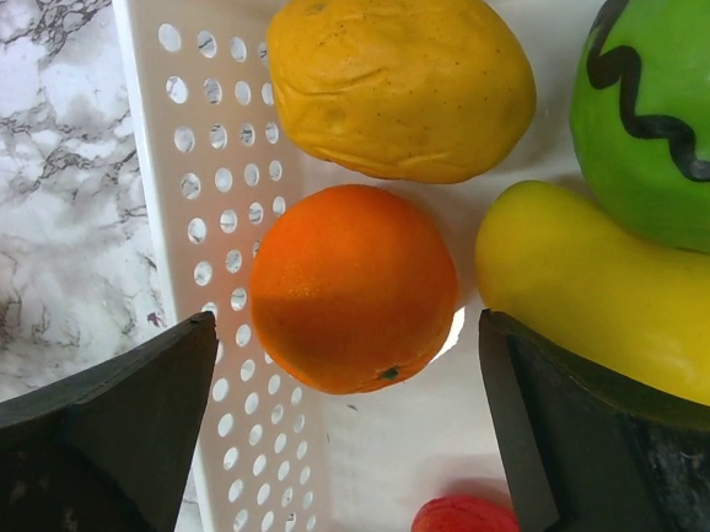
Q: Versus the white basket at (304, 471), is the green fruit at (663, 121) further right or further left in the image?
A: right
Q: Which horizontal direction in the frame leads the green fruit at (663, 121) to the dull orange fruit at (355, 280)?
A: left
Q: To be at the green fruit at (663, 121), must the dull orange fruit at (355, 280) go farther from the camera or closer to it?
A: closer
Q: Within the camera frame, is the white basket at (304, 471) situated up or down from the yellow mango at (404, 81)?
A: down
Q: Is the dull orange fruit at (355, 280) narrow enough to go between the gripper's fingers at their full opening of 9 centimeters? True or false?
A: True.
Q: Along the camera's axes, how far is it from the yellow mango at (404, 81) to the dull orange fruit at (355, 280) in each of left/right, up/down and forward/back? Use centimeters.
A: left by 1.4, then down by 5.4, then forward by 1.4
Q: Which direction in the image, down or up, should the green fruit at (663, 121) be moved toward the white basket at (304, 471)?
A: down
